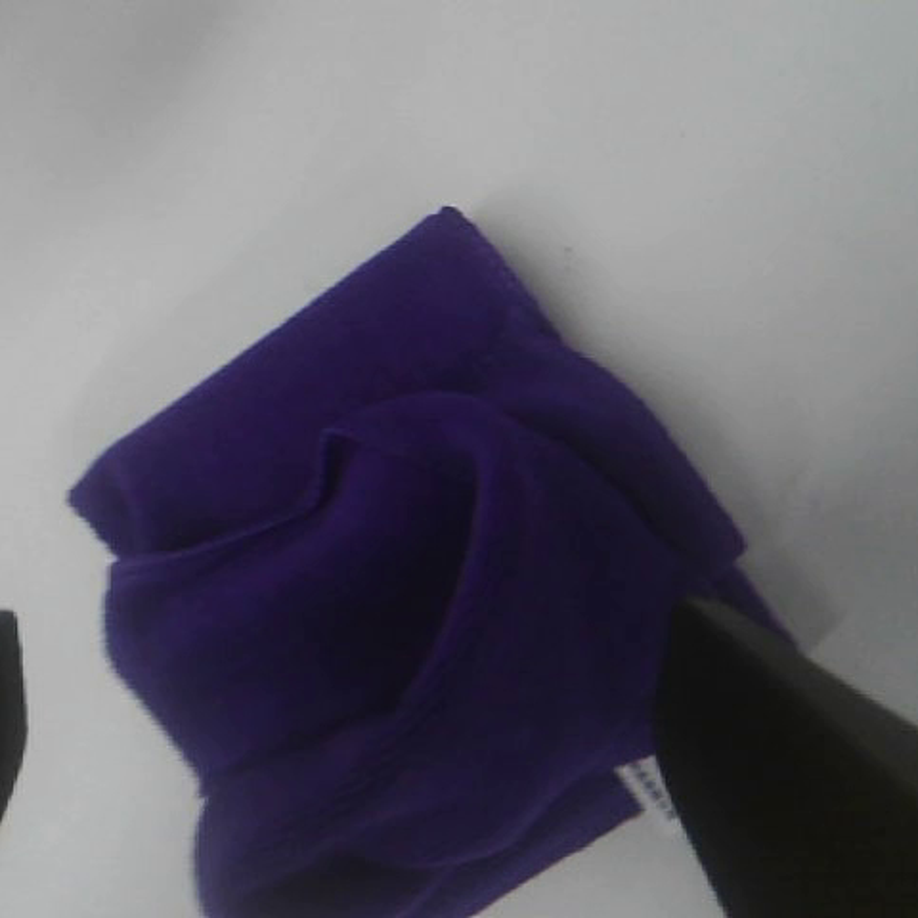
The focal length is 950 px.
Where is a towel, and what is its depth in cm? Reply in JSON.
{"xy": [412, 633], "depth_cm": 19.9}
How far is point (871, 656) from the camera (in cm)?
20.8
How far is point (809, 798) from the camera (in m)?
0.087
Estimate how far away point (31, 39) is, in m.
0.257
